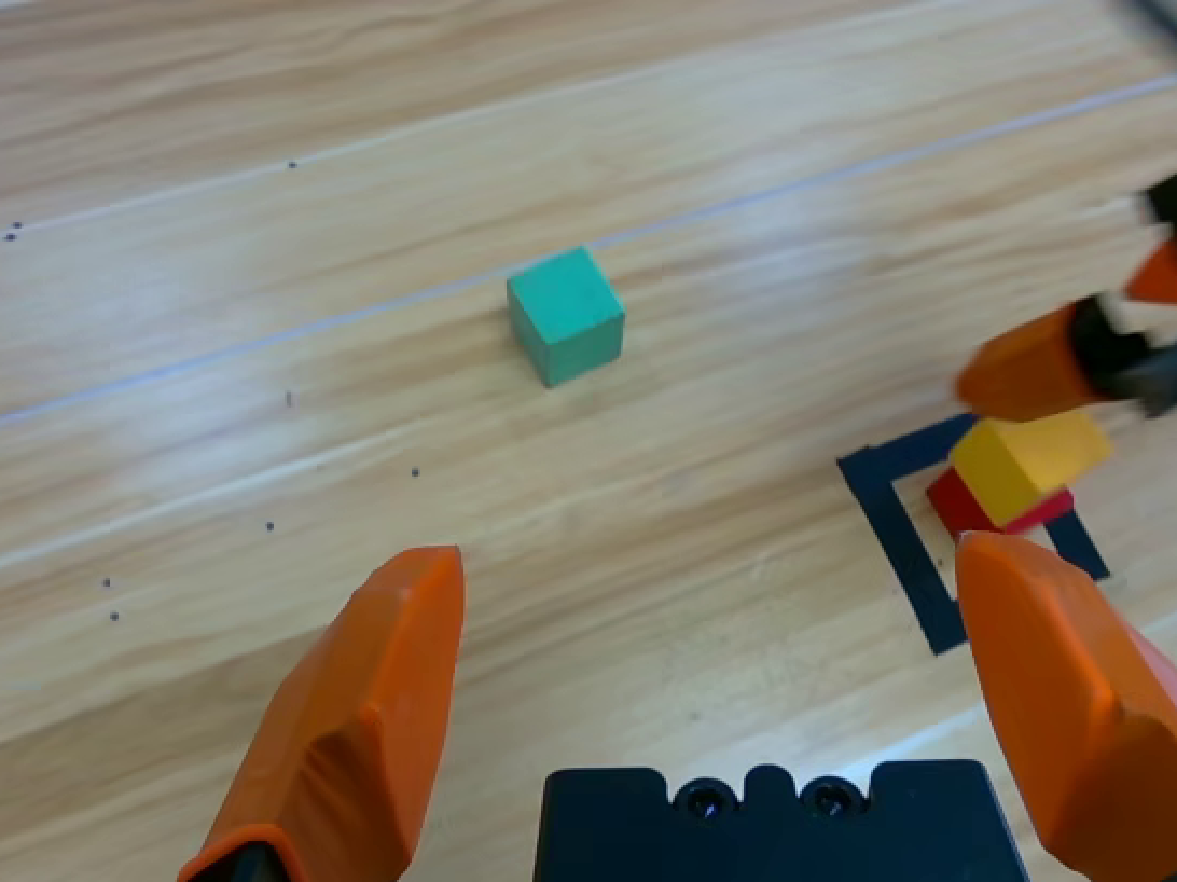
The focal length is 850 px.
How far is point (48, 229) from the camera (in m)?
0.412
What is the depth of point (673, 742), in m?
0.362
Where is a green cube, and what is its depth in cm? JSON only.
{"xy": [565, 313], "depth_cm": 37.9}
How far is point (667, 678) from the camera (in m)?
0.371
